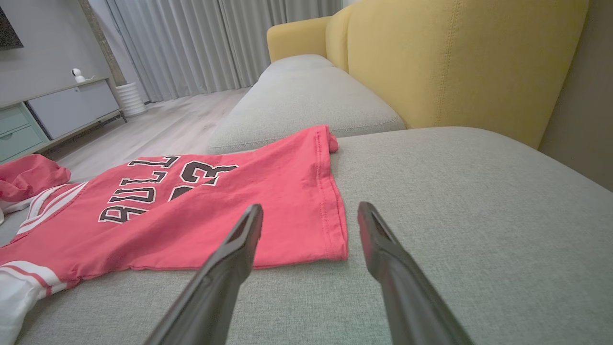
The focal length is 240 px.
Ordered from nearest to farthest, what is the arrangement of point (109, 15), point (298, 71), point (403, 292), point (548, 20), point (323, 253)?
point (403, 292)
point (323, 253)
point (548, 20)
point (298, 71)
point (109, 15)

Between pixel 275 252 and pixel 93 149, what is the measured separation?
2.565m

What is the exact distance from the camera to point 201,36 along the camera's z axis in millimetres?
3177

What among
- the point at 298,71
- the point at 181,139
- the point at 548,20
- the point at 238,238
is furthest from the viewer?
the point at 181,139

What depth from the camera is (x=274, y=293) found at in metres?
0.187

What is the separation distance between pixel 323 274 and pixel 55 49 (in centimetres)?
353.0

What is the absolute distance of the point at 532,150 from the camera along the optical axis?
348mm

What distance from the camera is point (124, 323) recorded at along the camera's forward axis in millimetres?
181

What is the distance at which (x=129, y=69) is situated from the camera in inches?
128.88

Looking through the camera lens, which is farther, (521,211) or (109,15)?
(109,15)

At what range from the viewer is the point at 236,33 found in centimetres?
317.7

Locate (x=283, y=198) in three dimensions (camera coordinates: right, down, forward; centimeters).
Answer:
(-2.7, 0.8, 26.9)

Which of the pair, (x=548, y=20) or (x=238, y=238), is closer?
(x=238, y=238)

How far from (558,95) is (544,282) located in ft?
1.933

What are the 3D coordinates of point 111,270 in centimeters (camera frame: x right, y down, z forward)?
(-18.5, 7.5, 21.7)

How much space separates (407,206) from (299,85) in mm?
854

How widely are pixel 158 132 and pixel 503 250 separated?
2482mm

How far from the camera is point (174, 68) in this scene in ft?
11.084

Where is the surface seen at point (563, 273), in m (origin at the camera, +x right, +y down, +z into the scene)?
(0.196, 0.062, 0.169)

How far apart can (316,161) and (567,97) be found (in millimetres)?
620

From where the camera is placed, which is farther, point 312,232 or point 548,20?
point 548,20

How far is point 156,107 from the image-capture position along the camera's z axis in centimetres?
320.7

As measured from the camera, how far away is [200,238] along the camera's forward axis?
0.232 m
